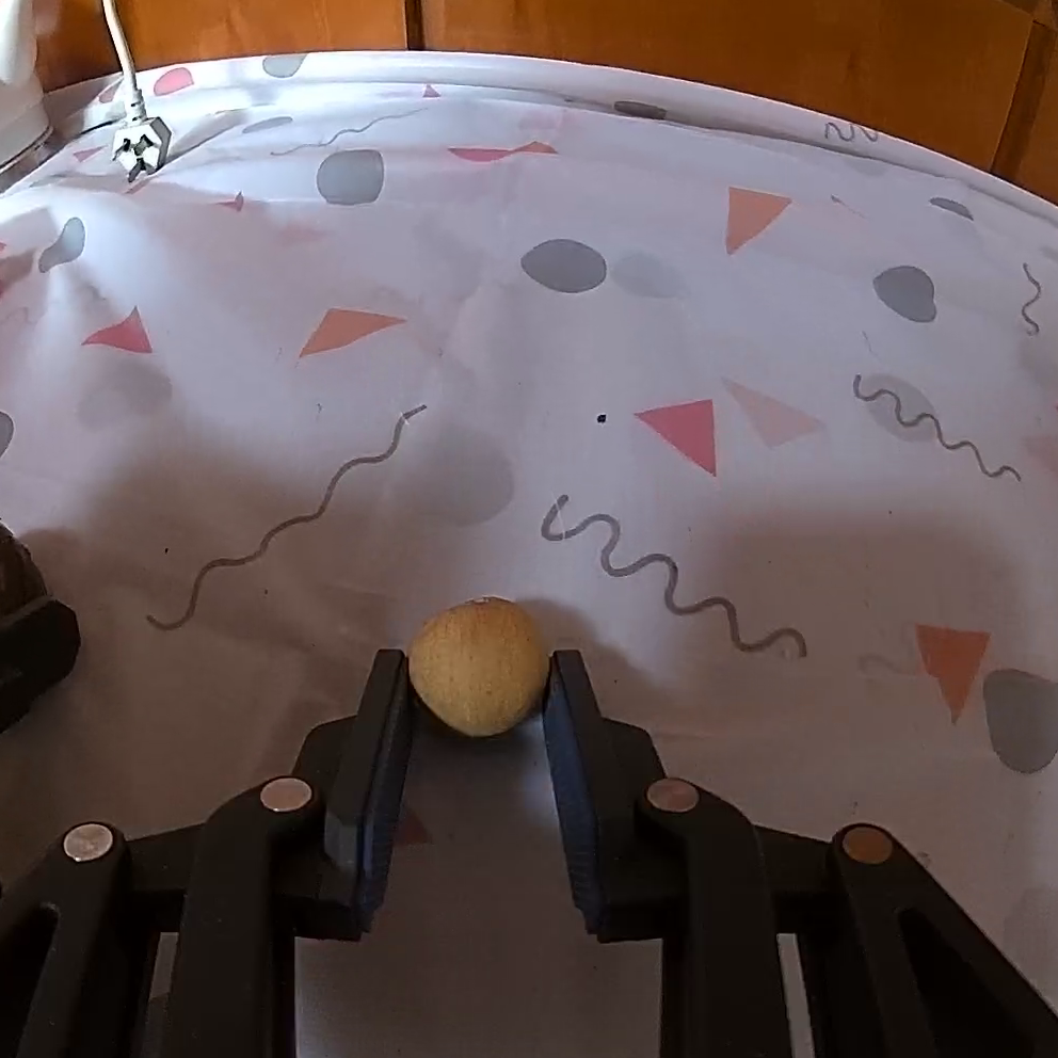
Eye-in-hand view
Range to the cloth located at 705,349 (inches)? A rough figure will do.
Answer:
8 inches, roughly.
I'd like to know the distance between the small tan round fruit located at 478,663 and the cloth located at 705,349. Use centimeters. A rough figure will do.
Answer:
Straight line: 14 centimeters.
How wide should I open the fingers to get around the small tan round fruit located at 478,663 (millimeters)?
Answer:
About 24 millimeters, judging by the image.
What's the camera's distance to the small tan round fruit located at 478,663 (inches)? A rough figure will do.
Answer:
I'd say 4 inches.
